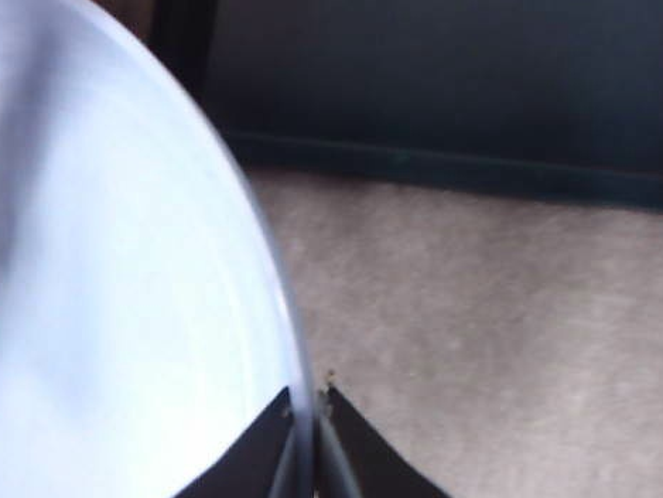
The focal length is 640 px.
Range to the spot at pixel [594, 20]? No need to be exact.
0.22 m

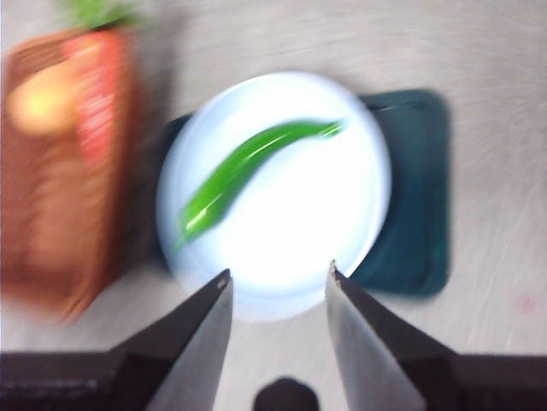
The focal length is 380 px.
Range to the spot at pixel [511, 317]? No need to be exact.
0.25 m

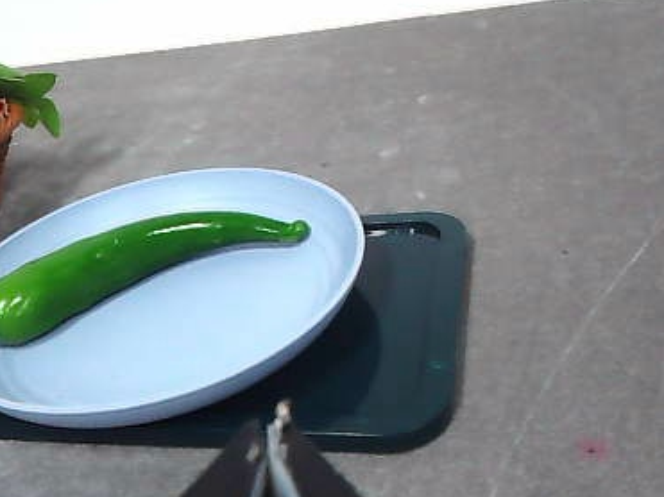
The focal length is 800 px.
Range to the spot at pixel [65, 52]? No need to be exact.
0.78 m

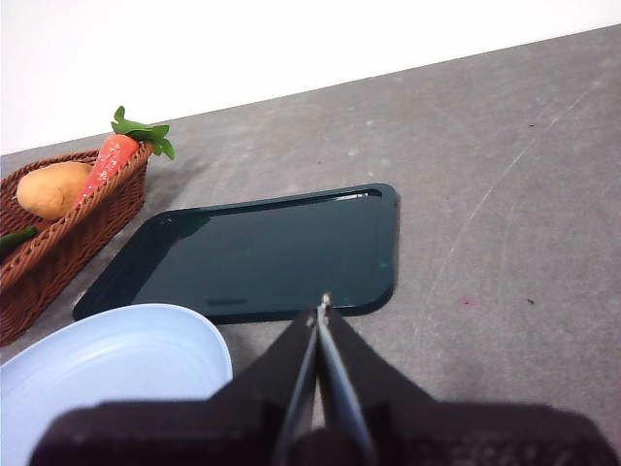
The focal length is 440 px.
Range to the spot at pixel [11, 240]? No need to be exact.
0.47 m

